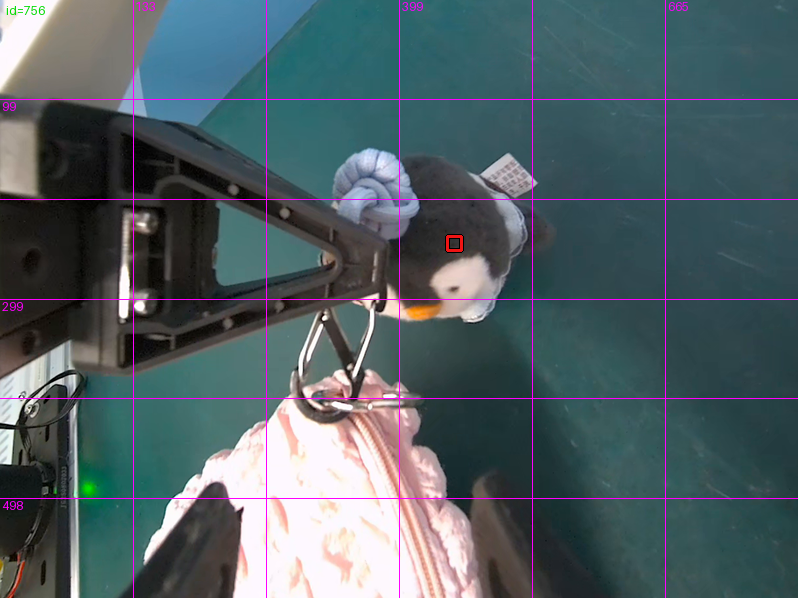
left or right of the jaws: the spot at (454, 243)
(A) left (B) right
B
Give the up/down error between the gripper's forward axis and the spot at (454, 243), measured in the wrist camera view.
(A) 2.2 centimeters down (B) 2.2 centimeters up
B
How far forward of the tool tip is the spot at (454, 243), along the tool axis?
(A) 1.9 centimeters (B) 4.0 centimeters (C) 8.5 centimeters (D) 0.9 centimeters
C
